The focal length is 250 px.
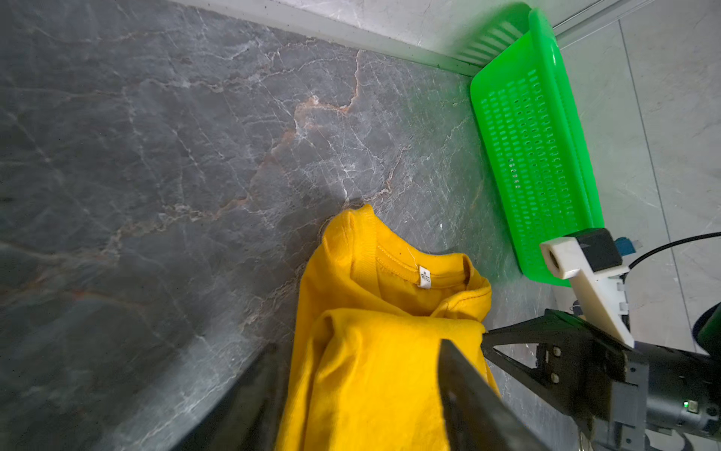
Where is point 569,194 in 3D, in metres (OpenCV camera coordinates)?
(0.251, -0.023, 0.303)

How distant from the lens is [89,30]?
9.4cm

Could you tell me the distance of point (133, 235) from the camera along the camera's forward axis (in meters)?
0.092

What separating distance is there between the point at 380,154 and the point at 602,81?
500 millimetres

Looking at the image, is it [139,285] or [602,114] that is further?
[602,114]

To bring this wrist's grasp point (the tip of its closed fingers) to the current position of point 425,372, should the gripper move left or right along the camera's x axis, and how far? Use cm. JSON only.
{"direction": "right", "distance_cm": 3.6}

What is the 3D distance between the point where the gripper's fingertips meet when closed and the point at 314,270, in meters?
0.050

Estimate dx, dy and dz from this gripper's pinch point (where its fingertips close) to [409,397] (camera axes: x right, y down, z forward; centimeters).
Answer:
(2.5, 3.8, 3.6)

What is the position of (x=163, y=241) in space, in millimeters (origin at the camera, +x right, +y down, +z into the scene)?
(-76, 10, 98)

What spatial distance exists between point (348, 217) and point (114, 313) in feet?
0.348

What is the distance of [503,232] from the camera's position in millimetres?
366

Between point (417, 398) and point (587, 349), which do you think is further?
point (587, 349)

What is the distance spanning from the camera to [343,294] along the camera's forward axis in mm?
127

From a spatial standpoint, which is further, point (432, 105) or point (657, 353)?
point (432, 105)

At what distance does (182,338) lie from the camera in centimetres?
9.7

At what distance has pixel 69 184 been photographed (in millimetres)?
84

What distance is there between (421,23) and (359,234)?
0.221m

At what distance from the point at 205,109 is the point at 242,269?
0.072 metres

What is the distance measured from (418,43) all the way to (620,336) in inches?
12.22

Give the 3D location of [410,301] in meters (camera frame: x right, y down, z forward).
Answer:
(0.038, 0.060, 0.190)

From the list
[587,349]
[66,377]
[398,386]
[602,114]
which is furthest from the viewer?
[602,114]

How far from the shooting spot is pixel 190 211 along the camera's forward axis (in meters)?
0.106

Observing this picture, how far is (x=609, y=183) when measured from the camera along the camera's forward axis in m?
0.473

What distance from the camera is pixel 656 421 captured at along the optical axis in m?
0.180

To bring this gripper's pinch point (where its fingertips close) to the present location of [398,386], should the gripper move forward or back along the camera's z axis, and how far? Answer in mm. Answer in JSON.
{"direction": "forward", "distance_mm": 30}

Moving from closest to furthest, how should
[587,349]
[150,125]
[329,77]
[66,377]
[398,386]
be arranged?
[66,377] < [150,125] < [398,386] < [329,77] < [587,349]

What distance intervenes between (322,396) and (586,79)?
0.621m
